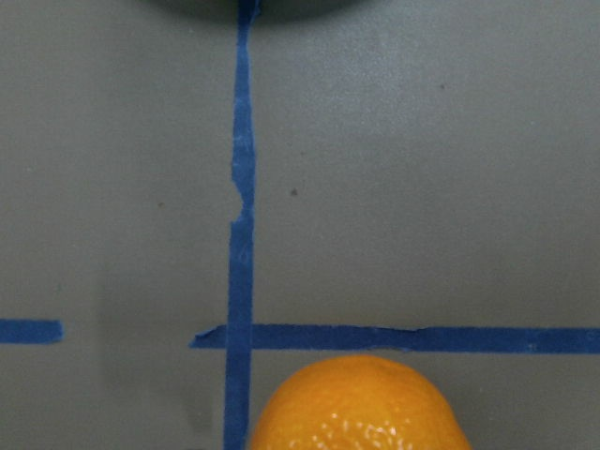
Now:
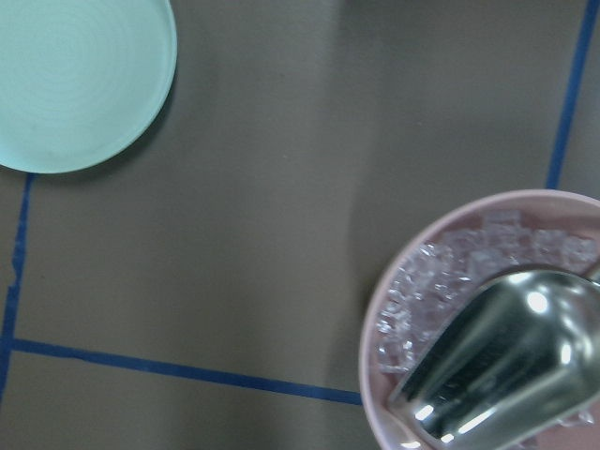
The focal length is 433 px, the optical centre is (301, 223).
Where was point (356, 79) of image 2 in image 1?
out of view
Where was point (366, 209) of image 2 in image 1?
out of view
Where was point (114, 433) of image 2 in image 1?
out of view
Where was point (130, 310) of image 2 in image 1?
[476, 233]
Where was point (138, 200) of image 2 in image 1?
[451, 22]
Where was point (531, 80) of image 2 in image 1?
out of view
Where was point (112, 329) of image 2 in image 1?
[447, 277]
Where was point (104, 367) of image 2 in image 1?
[444, 360]
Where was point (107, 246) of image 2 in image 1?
[408, 115]
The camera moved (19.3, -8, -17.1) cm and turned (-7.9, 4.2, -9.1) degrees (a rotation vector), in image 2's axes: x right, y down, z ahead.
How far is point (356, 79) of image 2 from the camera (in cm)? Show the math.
Same point in image 1: out of view, so can't triangulate
Estimated depth ≈ 34.2 cm
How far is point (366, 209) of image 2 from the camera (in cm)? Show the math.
Same point in image 1: out of view, so can't triangulate
Estimated depth ≈ 34.7 cm
